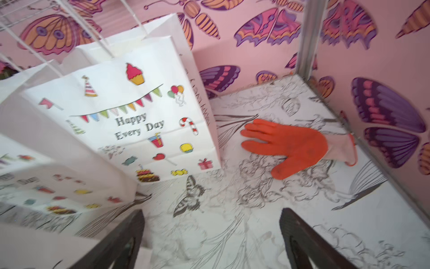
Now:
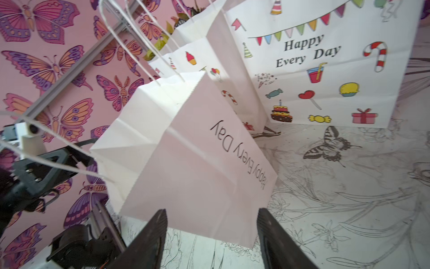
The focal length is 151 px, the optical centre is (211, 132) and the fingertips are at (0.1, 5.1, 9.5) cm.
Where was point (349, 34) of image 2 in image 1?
[164, 113]
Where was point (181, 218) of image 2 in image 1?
out of view
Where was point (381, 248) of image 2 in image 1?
out of view
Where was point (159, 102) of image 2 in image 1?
out of view
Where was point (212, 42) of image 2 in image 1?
[5, 127]
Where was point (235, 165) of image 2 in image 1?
out of view
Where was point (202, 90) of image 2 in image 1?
out of view
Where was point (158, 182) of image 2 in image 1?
out of view
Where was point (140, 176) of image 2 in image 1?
out of view
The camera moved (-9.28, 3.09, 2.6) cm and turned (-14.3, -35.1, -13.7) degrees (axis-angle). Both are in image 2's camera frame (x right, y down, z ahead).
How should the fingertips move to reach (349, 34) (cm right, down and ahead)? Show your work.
In image 1: (164, 113)
Lens distortion: small
With the camera's turn undone = (164, 113) rotated by (14.3, 35.1, 13.7) degrees = (271, 71)
Shift in x = 271 - 349 = -78 px
Pixels from centre = 271 - 211 = 60 px
Depth = (focal length × move right - pixels from centre × move ahead) / shift = (151 × (-9.28) - 60 × 2.6) / (-78) = (-1401.28 - 156) / (-78) = -1557.28 / (-78) = 20.0 cm
Right of the camera ≈ 18.4 cm
Down from the camera ≈ -12.0 cm
Offset = (right, down, depth) - fingertips = (18.4, -12.0, 20.0) - (0.1, 5.1, 9.5) = (18.3, -17.1, 10.5) cm
Between the fingers? no
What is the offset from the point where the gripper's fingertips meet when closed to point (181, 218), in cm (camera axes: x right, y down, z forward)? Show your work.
In image 1: out of view, so can't triangulate
Depth by eye ≈ 15.9 cm
Right of the camera ≈ -3.2 cm
Down from the camera ≈ 8.5 cm
Offset = (right, down, depth) - fingertips = (-3.2, 8.5, 15.9) - (0.1, 5.1, 9.5) = (-3.3, 3.4, 6.4) cm
Between the fingers? no
